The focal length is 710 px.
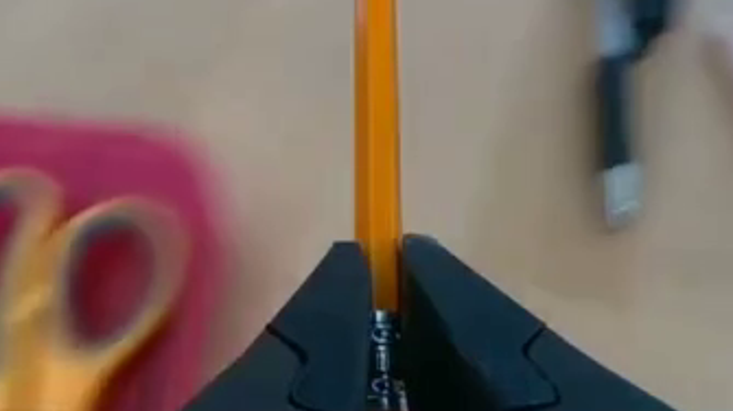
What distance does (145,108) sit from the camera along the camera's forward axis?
0.765 ft

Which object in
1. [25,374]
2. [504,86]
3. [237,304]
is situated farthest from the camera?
[504,86]

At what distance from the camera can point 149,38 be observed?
0.246 meters

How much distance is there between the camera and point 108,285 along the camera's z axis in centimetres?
19.4

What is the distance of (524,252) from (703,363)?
0.169ft

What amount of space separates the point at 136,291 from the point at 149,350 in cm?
1.7

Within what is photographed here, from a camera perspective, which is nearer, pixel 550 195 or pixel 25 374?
pixel 25 374

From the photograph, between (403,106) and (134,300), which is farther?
(403,106)

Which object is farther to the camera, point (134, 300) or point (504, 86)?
point (504, 86)

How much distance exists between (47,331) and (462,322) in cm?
14.3

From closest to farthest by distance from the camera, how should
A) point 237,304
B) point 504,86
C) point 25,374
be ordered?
point 25,374, point 237,304, point 504,86

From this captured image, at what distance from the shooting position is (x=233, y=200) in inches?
8.58

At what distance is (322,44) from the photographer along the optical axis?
243 mm

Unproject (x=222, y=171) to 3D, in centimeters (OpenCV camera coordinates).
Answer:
(-4.6, -1.1, 22.2)

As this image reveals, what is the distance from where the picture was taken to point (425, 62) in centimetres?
23.9

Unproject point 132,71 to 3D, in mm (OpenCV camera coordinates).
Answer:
(-83, -47, 240)

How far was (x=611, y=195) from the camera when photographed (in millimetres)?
216

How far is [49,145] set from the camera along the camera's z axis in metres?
0.222

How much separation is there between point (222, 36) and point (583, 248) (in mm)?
138

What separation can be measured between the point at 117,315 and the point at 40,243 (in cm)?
3.2

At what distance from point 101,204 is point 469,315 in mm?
154

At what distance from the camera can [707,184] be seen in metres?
0.218

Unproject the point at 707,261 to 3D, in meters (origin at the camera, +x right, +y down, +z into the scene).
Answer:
(0.093, 0.015, 0.208)
